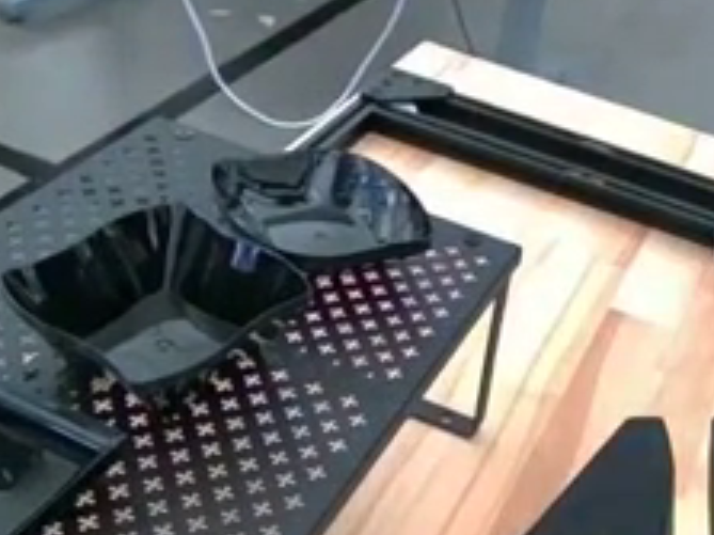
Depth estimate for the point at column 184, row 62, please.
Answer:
approx. 108.0 in
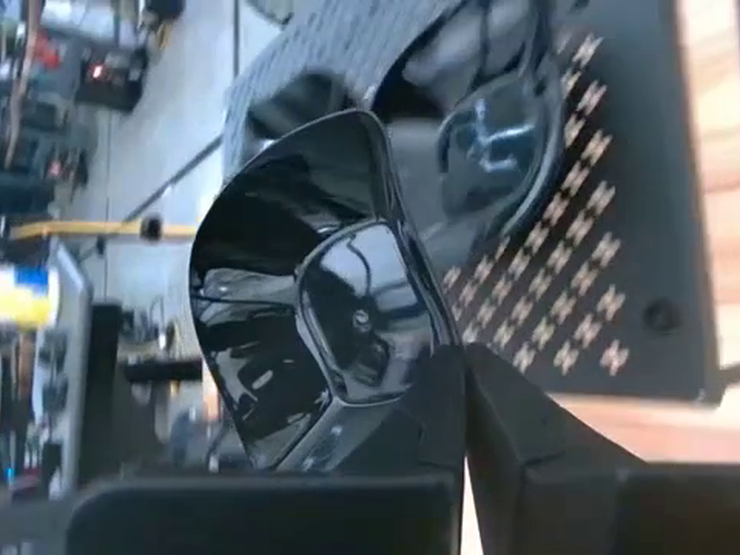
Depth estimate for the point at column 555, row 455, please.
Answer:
approx. 2.3 in
